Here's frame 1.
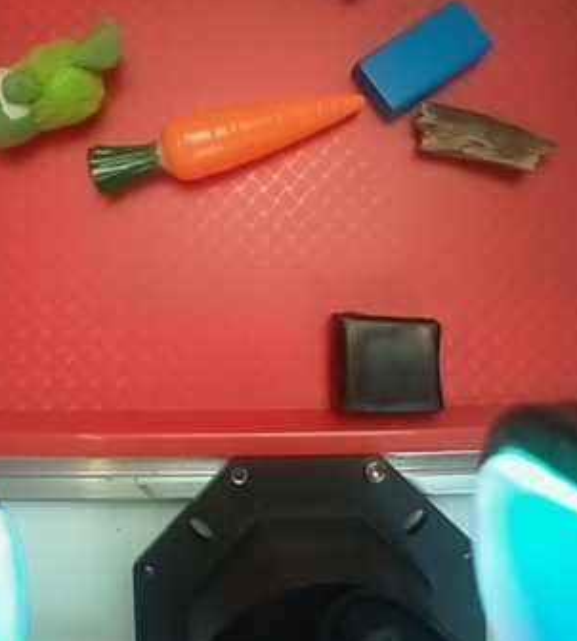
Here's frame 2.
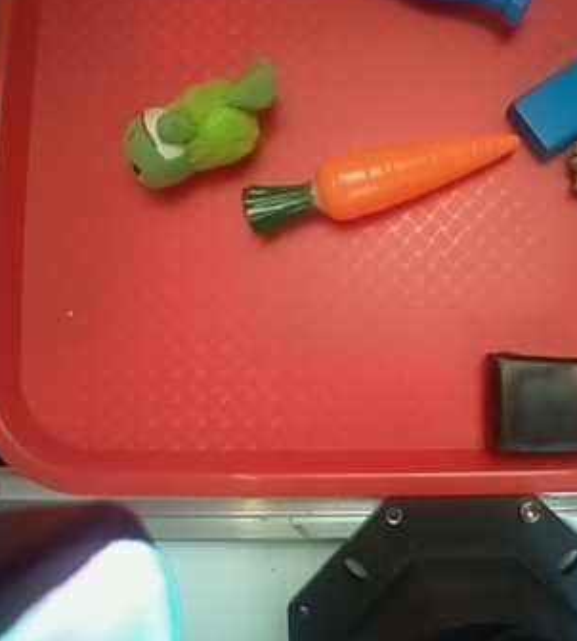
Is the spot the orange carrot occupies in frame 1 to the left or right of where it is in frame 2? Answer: Left.
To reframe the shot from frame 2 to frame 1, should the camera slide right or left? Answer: Right.
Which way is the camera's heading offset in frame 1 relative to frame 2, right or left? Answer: Right.
